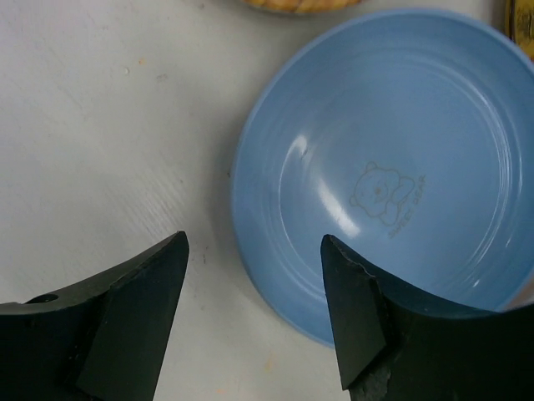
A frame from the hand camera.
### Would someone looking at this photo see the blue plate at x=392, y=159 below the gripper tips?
No.

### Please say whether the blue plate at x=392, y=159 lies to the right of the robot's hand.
Yes.

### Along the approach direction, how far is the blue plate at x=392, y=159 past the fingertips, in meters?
0.072

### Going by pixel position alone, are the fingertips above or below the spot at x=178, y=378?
Above.

